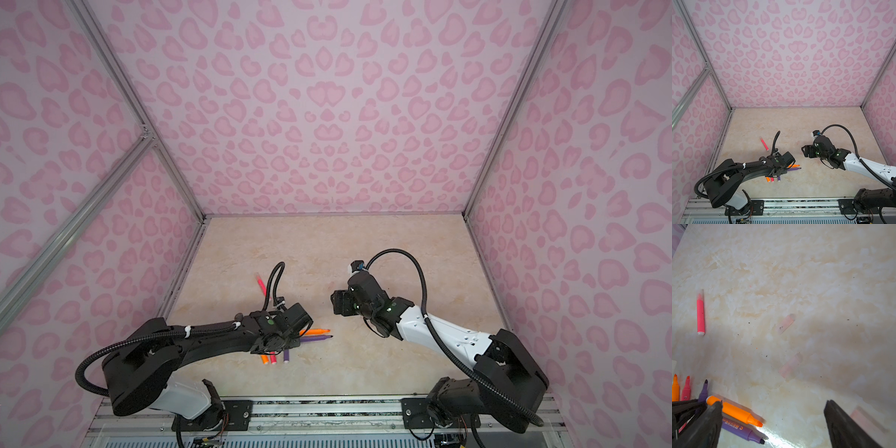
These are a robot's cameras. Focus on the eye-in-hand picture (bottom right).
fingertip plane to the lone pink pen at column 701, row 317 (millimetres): 246
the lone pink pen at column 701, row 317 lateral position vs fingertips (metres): left by 0.18
